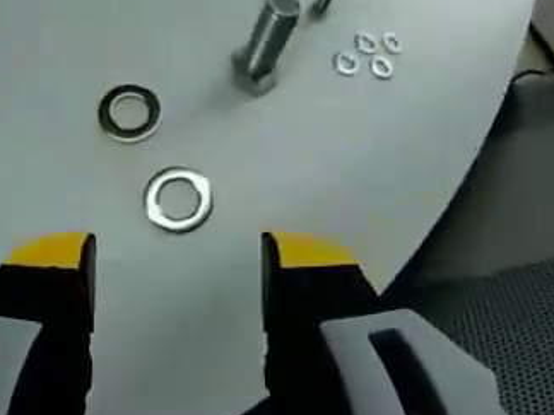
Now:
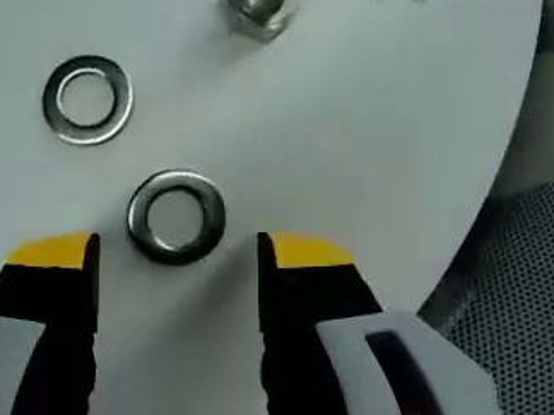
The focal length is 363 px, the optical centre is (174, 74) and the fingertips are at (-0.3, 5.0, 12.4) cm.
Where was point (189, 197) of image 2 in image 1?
[190, 187]
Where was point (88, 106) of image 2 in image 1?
[130, 118]
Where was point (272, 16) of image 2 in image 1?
[263, 78]
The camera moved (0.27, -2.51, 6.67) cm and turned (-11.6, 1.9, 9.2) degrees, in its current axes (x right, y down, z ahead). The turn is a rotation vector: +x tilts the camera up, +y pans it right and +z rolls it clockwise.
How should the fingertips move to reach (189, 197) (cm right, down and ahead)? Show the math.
In image 1: (190, 187)
Lens distortion: small
Without the rotation = (190, 187) rotated by (11.6, -1.9, -9.2) degrees = (189, 108)
Parallax in y = 108 - 197 = -89 px
Pixels from centre = 108 - 74 = 34 px
Depth = (focal length * move down - pixels from centre * move ahead) / parallax = (363 * (-2.51) - 34 * 6.67) / (-89) = (-911.13 - 226.78) / (-89) = -1137.91 / (-89) = 12.8 cm
Right of the camera ≈ 0.6 cm
Down from the camera ≈ 4.5 cm
Offset = (right, down, depth) - fingertips = (0.6, 4.5, 12.8) - (-0.3, 5.0, 12.4) = (0.9, -0.5, 0.4) cm
Between the fingers? yes
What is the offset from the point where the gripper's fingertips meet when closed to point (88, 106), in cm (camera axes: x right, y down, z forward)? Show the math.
In image 1: (130, 118)
Lens distortion: small
Without the rotation = (130, 118) rotated by (11.6, -1.9, -9.2) degrees = (120, 52)
Parallax in y = 52 - 106 = -54 px
Pixels from centre = 52 - 74 = -22 px
Depth = (focal length * move down - pixels from centre * move ahead) / parallax = (363 * (-2.51) - (-22) * 6.67) / (-54) = (-911.13 - (-146.74)) / (-54) = -764.39 / (-54) = 14.2 cm
Right of the camera = (x - centre x) * depth / focal length = (88 - 174) * 14.2 / 363 = -3.4 cm
Down from the camera = (y - centre y) * depth / focal length = (106 - 74) * 14.2 / 363 = 1.3 cm
Offset = (right, down, depth) - fingertips = (-3.4, 1.3, 14.2) - (-0.3, 5.0, 12.4) = (-3.1, -3.7, 1.8) cm
Between the fingers? no
